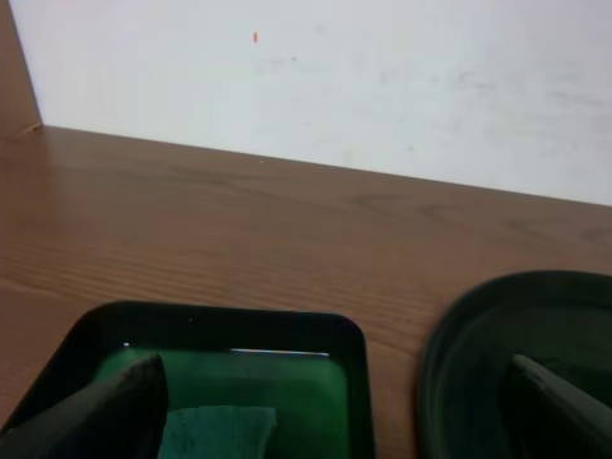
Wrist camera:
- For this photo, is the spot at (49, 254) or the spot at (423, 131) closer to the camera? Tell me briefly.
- Closer: the spot at (49, 254)
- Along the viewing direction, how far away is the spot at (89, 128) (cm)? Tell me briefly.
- Depth: 65.9 centimetres.
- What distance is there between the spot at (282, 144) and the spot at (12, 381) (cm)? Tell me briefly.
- About 42.7 centimetres.
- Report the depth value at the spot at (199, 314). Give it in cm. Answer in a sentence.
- I'd say 29.4 centimetres.
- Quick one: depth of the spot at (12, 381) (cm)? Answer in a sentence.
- The spot at (12, 381) sits about 28.8 centimetres away.
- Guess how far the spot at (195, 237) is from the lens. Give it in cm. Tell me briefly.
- Looks like 44.4 centimetres.
